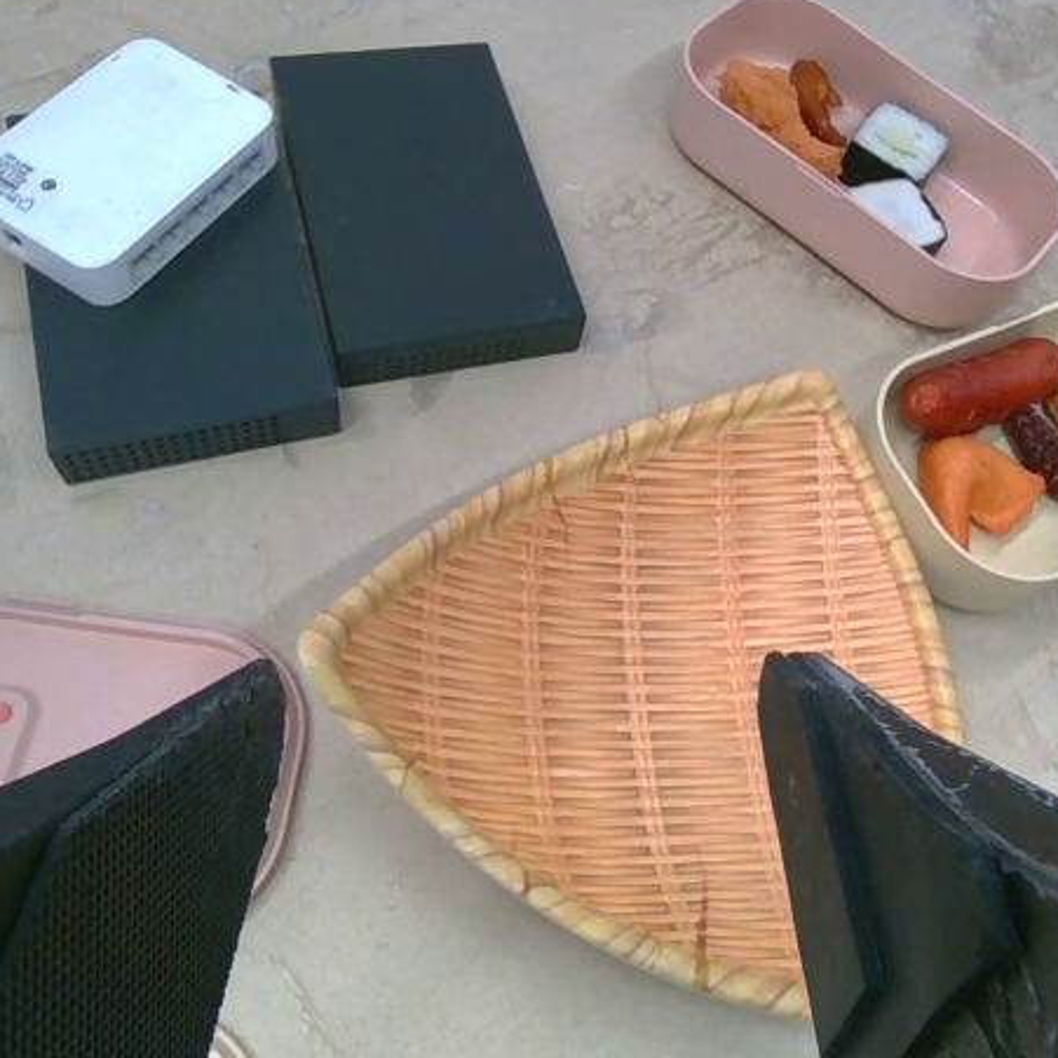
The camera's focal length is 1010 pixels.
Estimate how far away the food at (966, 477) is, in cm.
40.6
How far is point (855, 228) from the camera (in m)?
0.440
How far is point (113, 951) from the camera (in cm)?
8.8
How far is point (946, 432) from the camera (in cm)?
41.4
